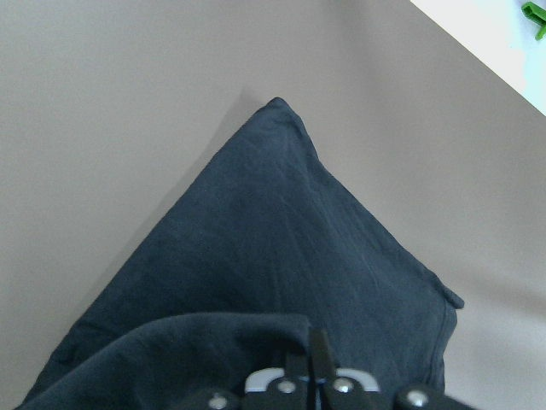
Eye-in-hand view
> Of point (209, 143) and point (426, 229), which lies nearer to the camera?
Point (209, 143)
> Find the depth of point (148, 44).
32.3 cm
> What distance separates point (426, 275) from the camera?
42.4 cm
> Note to self: check how much farther point (246, 73) is from the camera than point (59, 213).
11.6 cm
